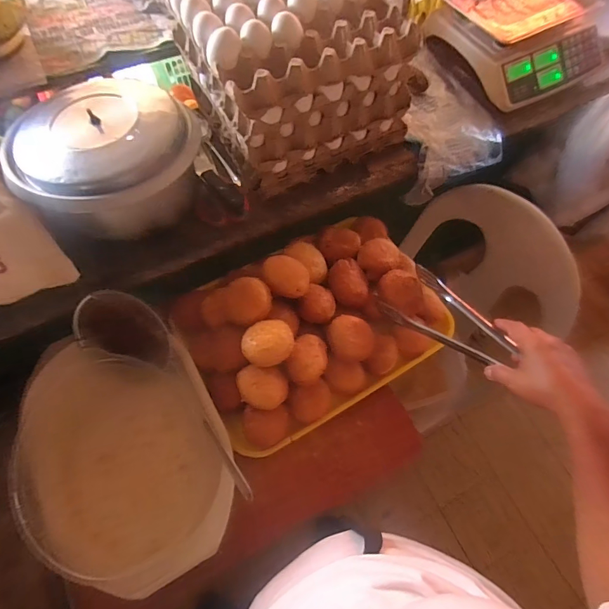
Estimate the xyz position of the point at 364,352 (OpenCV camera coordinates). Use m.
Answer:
(0.091, 0.073, 0.577)

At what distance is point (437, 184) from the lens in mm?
712

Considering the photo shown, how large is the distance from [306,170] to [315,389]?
34.9cm

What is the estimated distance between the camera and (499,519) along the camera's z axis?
3.717 ft

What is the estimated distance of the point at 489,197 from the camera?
0.725 metres

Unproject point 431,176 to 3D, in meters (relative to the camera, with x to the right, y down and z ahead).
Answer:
(0.230, -0.228, 0.703)

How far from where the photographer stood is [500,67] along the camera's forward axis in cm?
71.8

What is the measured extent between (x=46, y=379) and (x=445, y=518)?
3.638 ft

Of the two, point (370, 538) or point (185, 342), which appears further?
point (185, 342)

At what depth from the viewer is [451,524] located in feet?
3.685

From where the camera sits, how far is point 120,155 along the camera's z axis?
534 mm

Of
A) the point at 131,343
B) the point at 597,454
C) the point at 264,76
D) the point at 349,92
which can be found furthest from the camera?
the point at 131,343

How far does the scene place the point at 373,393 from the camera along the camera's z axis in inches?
23.96

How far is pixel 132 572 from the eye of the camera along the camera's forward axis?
47.5cm

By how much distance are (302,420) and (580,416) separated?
0.352 m

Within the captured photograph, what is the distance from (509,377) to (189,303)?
0.471 metres

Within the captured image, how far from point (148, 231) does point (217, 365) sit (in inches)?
8.85

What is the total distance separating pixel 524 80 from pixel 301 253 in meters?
0.568

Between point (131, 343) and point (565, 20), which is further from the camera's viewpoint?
point (565, 20)

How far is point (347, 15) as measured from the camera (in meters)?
0.612

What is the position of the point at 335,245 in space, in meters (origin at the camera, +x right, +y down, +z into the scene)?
(0.055, -0.096, 0.659)

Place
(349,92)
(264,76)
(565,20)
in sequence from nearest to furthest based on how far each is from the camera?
1. (264,76)
2. (349,92)
3. (565,20)
